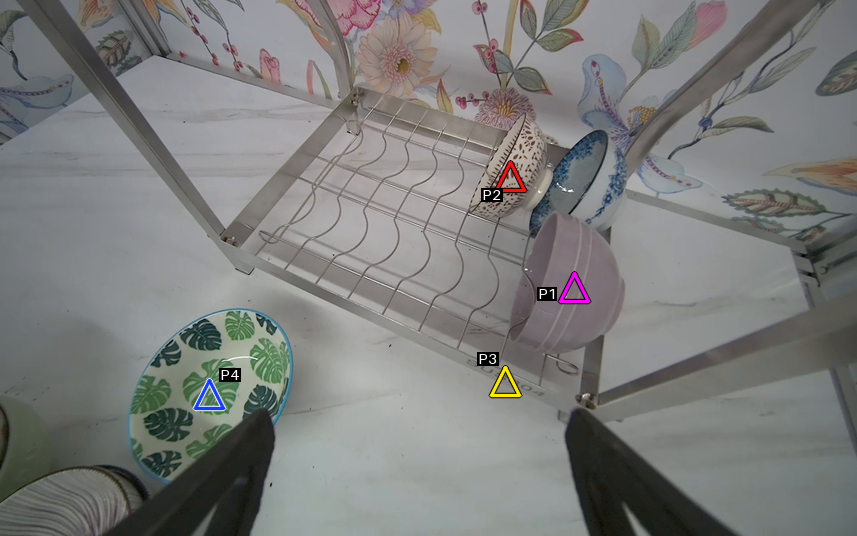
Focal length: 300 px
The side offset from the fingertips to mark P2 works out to 95mm right.
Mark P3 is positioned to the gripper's right.
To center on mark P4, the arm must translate left.
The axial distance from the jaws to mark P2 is 232mm.
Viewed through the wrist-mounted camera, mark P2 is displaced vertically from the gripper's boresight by 20mm up.
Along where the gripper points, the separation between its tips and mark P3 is 118mm.
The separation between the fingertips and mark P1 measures 160mm.
